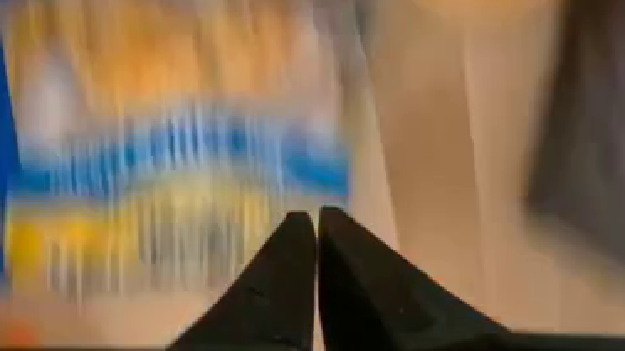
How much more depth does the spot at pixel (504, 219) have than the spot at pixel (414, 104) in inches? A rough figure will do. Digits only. 2
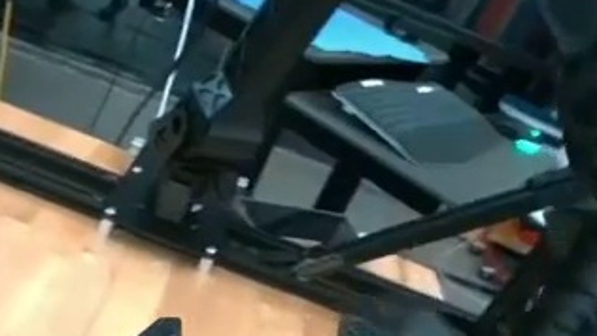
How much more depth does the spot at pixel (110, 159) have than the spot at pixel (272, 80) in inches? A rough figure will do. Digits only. 7
